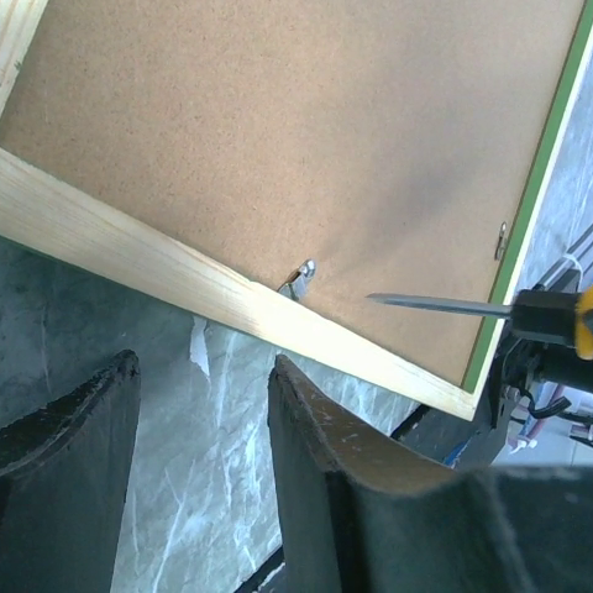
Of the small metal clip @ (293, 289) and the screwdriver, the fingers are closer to the small metal clip.
